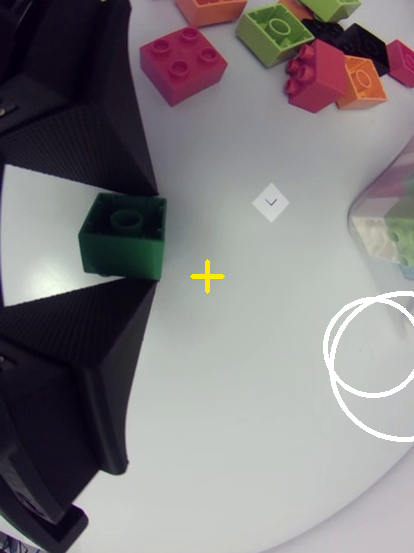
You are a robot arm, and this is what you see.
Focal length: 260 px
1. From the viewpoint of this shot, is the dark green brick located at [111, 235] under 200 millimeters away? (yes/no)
Yes.
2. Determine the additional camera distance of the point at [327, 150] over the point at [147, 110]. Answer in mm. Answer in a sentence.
The additional distance from the camera to the point at [327, 150], beyond the point at [147, 110], is 21 millimeters.
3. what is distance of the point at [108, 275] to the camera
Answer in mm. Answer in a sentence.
The camera is separated from the point at [108, 275] by 124 millimeters.
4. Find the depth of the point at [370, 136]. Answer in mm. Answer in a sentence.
The picture puts the point at [370, 136] at a depth of 134 millimeters.
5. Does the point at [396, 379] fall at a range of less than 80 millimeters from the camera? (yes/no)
No.
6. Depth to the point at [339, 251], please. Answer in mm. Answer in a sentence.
In camera coordinates, the point at [339, 251] has a depth of 145 millimeters.
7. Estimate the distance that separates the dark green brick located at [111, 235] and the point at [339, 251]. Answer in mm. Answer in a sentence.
From the dark green brick located at [111, 235] to the point at [339, 251] it is 128 millimeters.
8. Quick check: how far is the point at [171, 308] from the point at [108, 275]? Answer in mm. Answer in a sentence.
The point at [171, 308] and the point at [108, 275] sit about 35 millimeters from each other.
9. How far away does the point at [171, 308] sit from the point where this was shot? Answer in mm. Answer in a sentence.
The camera sees the point at [171, 308] at a depth of 132 millimeters.
